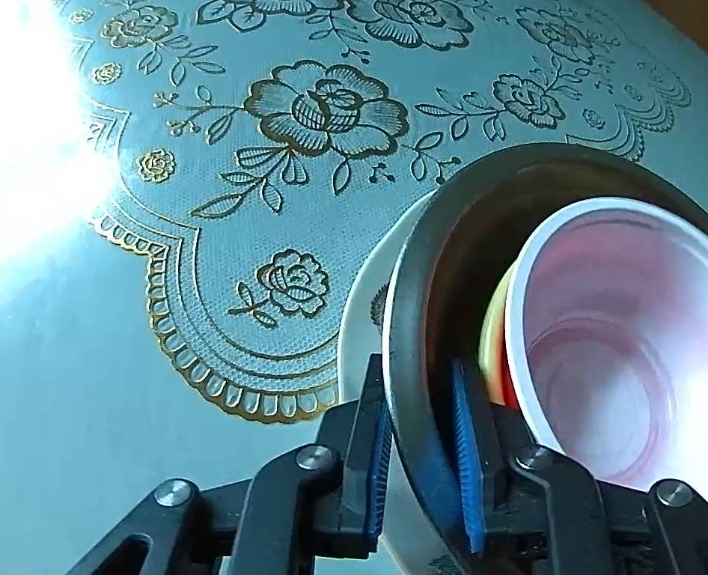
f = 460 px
Input: how far away is the point at column 648, row 347 from the camera in this shot
Output: 0.152 meters
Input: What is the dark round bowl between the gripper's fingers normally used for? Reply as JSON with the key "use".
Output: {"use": "holding food or other items"}
Input: Looking at this photo, what's the depth of pixel column 580, row 78?
Output: 0.326 meters
Input: Can you tell me which is farther away, pixel column 505, row 370 or pixel column 191, row 55?
Output: Pixel column 191, row 55
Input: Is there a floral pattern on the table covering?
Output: Yes, there is.
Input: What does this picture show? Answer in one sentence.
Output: A black robot gripper with blue pads holds the rim of a dark bowl that has a white cup-like container inside it, on a table with a flower-patterned covering.
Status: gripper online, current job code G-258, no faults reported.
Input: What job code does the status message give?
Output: G-258
Input: Please report the distance between the lens and pixel column 129, row 195.
Output: 0.204 meters
